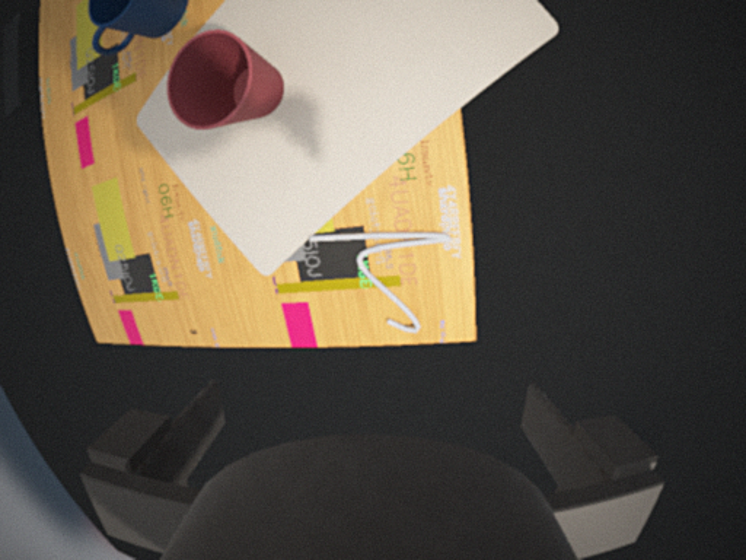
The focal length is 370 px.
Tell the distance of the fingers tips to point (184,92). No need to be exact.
~0.32m
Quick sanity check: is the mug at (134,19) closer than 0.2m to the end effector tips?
no
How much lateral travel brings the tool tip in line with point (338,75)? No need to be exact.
left 0.04m
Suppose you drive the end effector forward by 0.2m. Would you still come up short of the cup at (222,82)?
yes
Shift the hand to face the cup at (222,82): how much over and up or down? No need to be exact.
left 0.16m, up 0.20m
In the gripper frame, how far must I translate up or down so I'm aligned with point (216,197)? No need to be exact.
up 0.09m
